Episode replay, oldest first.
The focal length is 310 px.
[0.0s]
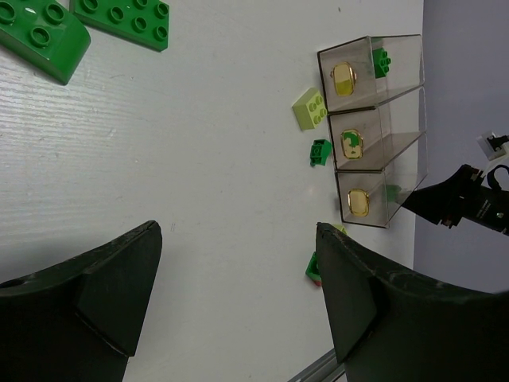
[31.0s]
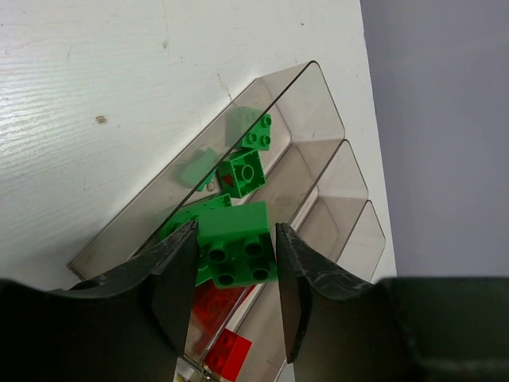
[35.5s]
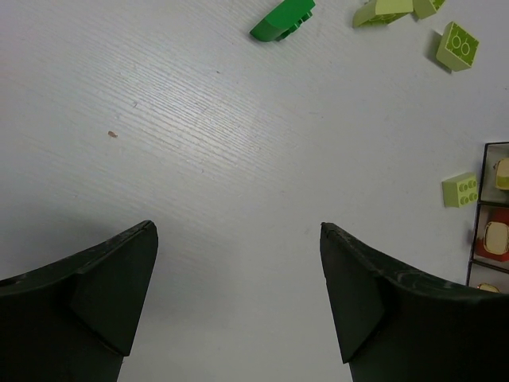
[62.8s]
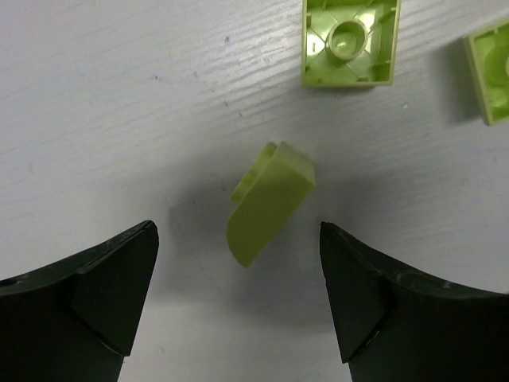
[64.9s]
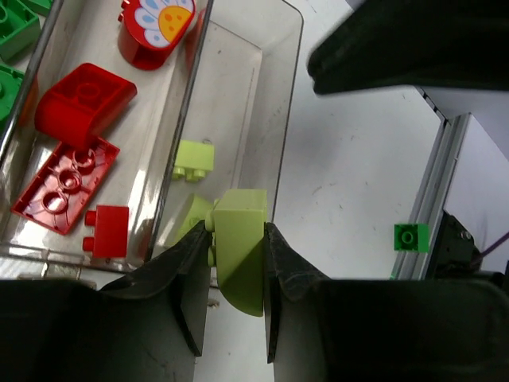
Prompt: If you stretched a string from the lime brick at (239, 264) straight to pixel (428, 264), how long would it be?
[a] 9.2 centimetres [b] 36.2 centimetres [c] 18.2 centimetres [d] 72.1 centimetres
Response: b

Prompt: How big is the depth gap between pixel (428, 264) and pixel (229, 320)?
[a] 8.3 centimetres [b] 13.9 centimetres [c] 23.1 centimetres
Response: b

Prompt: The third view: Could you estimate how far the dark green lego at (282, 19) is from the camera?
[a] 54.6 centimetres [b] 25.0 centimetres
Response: b

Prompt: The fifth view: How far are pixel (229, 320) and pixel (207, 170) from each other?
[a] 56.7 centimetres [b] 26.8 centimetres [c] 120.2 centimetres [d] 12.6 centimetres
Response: d

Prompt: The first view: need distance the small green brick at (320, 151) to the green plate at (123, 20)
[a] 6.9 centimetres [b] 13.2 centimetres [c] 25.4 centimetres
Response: c

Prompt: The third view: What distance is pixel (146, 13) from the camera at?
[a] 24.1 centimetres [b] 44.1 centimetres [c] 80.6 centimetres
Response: a

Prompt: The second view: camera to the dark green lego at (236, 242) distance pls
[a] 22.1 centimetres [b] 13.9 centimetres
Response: b

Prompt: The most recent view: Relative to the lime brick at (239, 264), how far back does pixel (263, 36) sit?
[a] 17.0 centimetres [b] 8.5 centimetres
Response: a

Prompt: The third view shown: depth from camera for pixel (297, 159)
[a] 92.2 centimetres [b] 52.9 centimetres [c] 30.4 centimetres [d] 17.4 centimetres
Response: c

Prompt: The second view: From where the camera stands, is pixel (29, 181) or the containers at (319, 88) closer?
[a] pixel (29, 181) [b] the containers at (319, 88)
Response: a

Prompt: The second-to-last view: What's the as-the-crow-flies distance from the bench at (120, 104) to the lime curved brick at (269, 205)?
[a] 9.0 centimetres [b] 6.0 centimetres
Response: a

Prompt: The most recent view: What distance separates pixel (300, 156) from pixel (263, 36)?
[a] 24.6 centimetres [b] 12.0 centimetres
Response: b

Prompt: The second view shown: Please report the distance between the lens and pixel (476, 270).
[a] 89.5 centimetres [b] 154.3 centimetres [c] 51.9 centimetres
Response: c

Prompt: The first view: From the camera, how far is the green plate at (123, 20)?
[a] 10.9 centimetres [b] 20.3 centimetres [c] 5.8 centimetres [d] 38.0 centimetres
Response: b

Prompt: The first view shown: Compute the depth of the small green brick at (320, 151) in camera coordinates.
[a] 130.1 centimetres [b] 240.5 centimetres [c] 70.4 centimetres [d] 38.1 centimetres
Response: d

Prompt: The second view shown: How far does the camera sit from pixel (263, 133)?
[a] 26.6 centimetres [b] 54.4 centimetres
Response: a

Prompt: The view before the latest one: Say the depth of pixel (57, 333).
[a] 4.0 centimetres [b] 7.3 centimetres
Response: b

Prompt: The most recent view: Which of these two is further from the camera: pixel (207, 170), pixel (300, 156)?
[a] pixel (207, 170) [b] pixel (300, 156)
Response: b

